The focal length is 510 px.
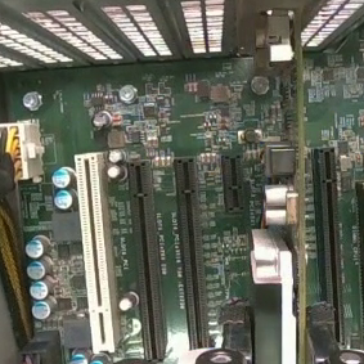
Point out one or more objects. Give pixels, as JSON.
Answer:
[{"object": "gpu", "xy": [273, 286]}]

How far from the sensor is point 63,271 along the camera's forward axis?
9.30 inches

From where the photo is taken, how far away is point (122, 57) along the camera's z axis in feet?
0.695

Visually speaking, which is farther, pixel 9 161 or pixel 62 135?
pixel 62 135

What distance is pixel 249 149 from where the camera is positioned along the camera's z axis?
0.742ft

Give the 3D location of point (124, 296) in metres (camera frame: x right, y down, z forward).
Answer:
(-0.025, 0.051, 0.231)

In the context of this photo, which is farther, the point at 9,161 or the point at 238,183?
the point at 238,183

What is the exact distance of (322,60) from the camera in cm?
22.0

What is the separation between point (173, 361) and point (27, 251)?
0.082 m

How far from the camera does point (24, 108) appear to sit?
23.3 centimetres

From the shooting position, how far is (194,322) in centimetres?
23.3

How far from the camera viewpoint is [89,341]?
0.235 m

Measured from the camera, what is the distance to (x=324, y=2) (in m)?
0.133

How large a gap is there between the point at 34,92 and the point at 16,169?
4.0 cm

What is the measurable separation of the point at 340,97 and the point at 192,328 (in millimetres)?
125

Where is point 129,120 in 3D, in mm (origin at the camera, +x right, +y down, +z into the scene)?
(-23, -28, 229)

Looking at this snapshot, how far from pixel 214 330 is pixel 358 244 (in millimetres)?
77

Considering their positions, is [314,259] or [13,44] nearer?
[13,44]
